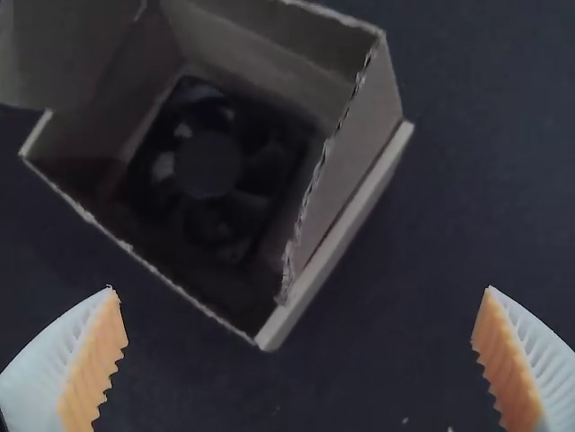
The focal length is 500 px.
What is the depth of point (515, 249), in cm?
30.4
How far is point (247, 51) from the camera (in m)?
0.27
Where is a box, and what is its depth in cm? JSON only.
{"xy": [101, 65], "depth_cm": 25.2}
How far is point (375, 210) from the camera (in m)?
0.32
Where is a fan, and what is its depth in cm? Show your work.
Pixel: (216, 159)
Edges: (178, 231), (250, 100)
Size in the image = sqrt((250 - 178)**2 + (231 - 100)**2) = 149 px
Physical size ~ 9.1 cm
Depth = focal length * physical size / size in the image = 500 * 9.1 / 149 = 30.5 cm
